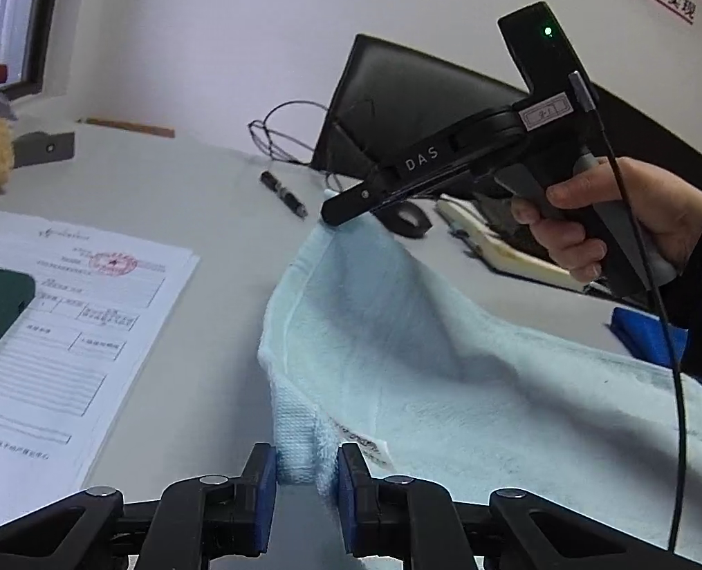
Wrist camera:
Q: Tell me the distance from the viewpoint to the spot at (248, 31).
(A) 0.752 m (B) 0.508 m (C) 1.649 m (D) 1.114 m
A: C
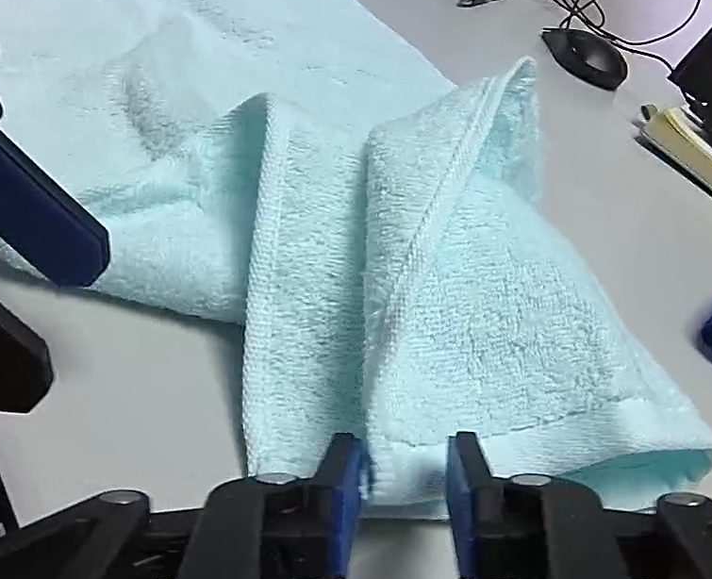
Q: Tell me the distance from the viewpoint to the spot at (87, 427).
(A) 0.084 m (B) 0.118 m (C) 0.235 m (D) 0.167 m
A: D
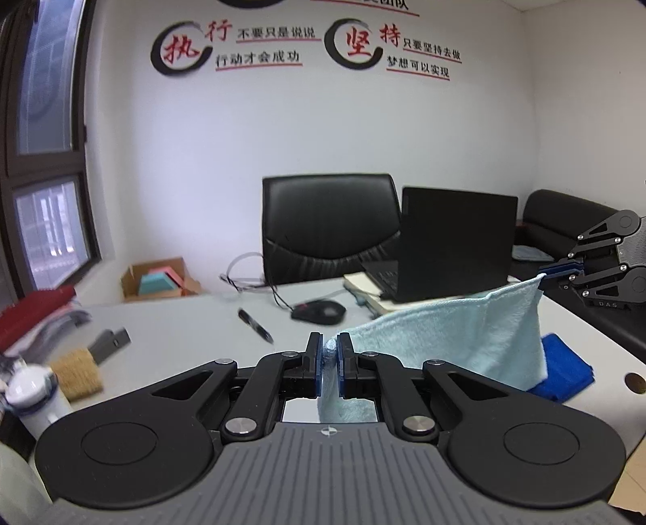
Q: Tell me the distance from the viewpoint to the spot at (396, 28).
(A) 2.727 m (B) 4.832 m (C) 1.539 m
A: C
